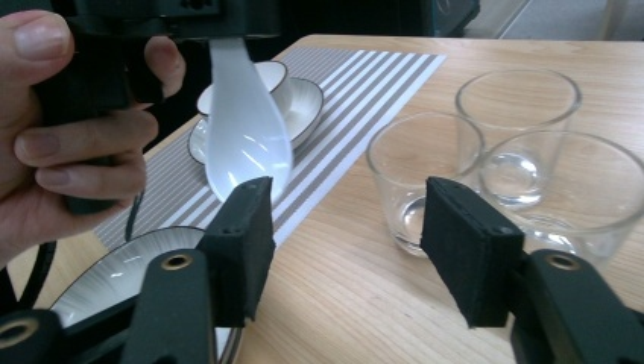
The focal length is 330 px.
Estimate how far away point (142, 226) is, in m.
0.374
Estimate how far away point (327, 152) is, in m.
0.373
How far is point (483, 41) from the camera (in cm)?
44.6
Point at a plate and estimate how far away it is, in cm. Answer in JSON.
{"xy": [108, 284], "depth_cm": 28.6}
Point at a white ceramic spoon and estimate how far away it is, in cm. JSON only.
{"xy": [249, 153], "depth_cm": 15.7}
